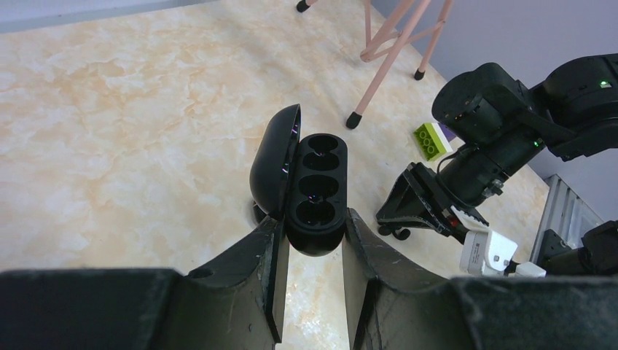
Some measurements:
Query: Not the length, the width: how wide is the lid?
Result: 0.6 in
